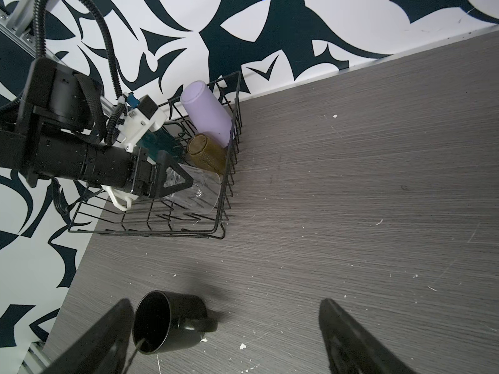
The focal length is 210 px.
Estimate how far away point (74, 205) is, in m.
0.674
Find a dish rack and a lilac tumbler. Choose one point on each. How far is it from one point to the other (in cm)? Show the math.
Dish rack: pixel (137, 222), depth ≈ 59.1 cm
Lilac tumbler: pixel (210, 117), depth ≈ 43.6 cm
Difference in the image plane ≈ 31.5 cm
Depth difference = 59.1 - 43.6 = 15.5 cm
Total distance = sqrt(difference in the image plane^2 + depth difference^2) = sqrt(31.5^2 + 15.5^2) = 35.1 cm
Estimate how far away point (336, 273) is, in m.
0.307
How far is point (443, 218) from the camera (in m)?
0.273
